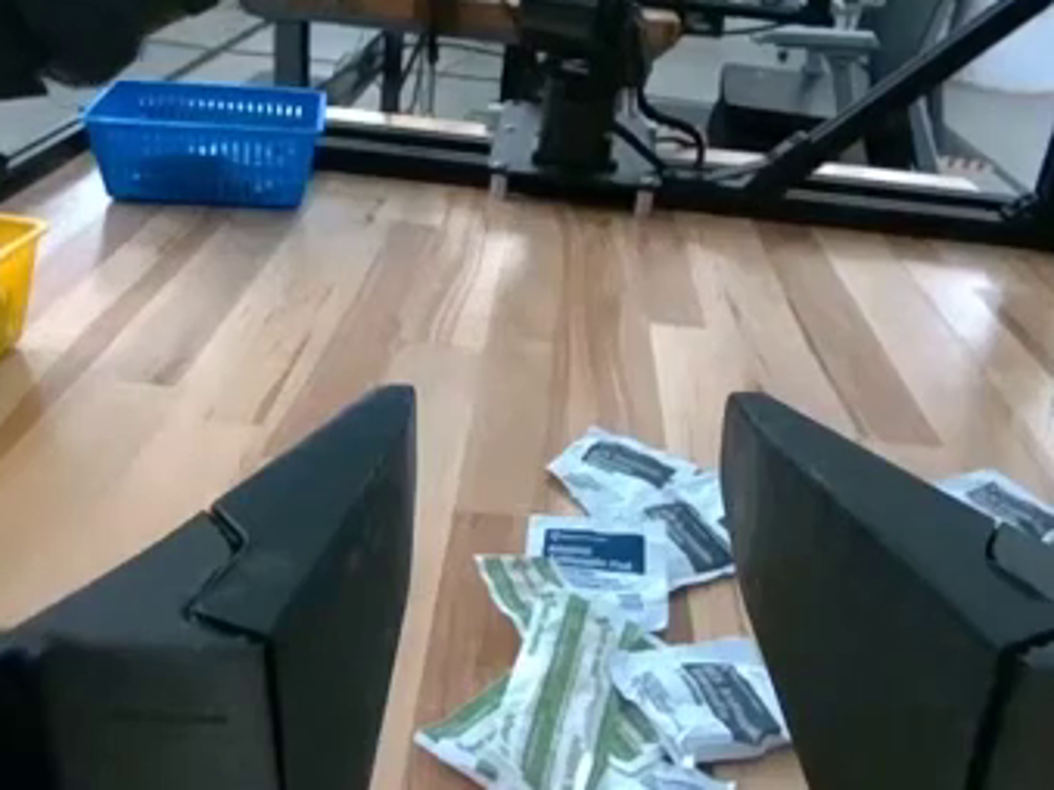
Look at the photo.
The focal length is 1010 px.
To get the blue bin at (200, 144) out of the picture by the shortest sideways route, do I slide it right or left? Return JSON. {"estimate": "left"}
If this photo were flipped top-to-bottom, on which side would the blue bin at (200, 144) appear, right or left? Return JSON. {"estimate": "left"}
